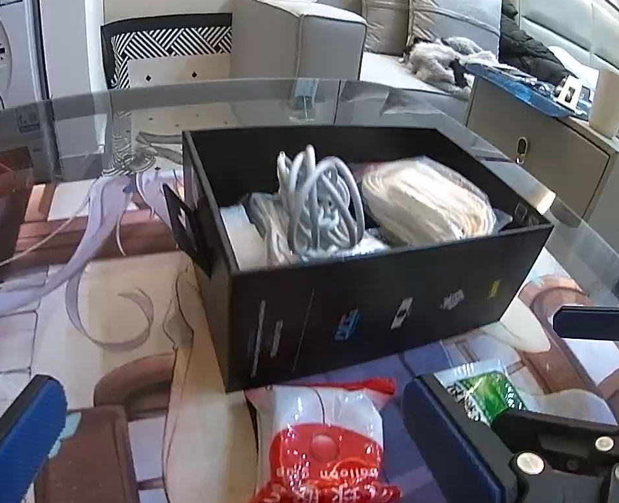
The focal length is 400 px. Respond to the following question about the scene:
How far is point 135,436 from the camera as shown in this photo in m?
0.146

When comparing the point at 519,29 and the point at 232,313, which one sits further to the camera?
the point at 519,29

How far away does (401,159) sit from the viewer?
0.275 m

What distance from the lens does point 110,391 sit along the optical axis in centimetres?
16.0

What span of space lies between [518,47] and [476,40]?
0.327 m

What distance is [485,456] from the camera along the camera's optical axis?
0.239 feet

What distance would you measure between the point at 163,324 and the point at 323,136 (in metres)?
0.147

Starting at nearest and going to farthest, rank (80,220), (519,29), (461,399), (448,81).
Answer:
(461,399) → (80,220) → (448,81) → (519,29)

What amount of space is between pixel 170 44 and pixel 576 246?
157.5 centimetres

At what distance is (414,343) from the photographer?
0.678ft

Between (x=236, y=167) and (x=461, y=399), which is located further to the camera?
(x=236, y=167)

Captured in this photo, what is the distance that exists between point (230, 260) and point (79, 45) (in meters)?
1.105

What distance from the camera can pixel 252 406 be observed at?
17.0 centimetres

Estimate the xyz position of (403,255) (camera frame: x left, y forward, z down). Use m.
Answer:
(-0.037, 0.154, 0.001)

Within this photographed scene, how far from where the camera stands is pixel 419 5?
4.086 ft

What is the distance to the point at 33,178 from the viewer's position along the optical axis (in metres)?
0.288

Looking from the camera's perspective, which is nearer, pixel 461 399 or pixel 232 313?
pixel 232 313

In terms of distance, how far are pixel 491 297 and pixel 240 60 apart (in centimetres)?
143.7

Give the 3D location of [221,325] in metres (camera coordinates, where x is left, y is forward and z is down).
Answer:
(0.036, 0.159, 0.030)

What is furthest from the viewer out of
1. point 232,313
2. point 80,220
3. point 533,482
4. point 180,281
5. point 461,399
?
point 80,220

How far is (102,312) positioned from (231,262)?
0.357 ft

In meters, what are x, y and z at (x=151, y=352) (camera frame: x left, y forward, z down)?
(0.076, 0.181, 0.050)

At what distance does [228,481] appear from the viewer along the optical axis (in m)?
0.140
